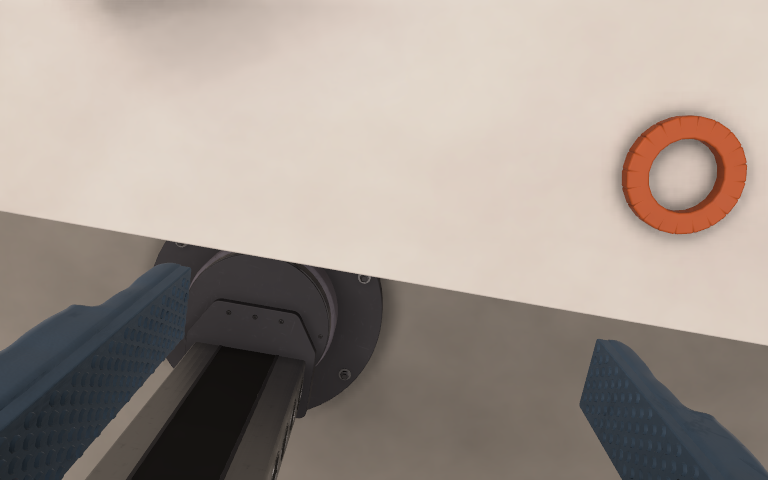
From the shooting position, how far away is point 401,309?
136.2 cm

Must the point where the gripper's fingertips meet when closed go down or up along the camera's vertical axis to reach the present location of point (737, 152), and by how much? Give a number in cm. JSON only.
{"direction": "up", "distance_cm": 9.7}

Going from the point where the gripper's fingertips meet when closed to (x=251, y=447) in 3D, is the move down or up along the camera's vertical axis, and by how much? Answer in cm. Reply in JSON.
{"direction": "down", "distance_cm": 26.3}

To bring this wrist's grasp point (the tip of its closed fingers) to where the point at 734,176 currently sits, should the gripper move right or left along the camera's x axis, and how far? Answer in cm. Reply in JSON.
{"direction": "right", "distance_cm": 26.3}

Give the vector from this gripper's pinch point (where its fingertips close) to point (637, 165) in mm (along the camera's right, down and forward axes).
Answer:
(190, -87, 281)

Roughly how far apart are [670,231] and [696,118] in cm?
8.6

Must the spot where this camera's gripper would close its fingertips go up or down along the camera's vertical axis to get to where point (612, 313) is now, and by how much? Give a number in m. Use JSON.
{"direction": "down", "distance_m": 0.029}

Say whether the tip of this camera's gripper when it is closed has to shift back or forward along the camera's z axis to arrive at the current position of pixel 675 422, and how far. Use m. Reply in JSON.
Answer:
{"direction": "back", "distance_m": 0.053}

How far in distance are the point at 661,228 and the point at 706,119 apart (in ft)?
0.284

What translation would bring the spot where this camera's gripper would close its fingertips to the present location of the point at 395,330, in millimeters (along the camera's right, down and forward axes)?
(23, 161, 1167)

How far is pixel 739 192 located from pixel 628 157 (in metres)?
0.088

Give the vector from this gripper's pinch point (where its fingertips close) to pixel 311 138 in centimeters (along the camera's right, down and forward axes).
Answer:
(-5.8, -11.0, 29.5)

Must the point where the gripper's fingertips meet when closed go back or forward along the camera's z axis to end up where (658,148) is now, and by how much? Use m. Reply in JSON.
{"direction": "forward", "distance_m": 0.278}

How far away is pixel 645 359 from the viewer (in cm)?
137.7

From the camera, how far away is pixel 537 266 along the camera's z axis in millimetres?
521

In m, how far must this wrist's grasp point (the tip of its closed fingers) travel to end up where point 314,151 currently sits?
0.319

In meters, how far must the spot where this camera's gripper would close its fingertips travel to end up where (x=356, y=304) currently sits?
1.113

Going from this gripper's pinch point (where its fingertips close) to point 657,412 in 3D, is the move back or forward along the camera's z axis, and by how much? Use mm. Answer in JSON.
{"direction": "back", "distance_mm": 49}

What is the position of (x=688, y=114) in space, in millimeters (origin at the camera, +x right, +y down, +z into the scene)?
(232, -96, 492)

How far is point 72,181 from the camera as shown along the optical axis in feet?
1.681
